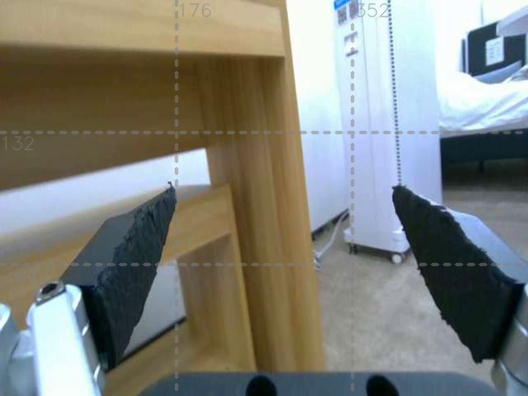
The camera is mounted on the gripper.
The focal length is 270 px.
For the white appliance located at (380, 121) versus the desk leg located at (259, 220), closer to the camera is the desk leg.
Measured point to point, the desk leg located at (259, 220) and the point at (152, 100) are 0.366 m apart.
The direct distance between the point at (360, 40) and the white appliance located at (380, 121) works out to 0.277 m.
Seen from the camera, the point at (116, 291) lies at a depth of 0.079 m.
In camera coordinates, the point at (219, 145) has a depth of 0.756 m.
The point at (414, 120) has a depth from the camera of 1.177 m.
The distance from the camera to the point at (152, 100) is 0.697 m.
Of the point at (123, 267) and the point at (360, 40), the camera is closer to the point at (123, 267).
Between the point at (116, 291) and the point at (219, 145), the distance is 0.694 m.
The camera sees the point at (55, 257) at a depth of 0.439 m.
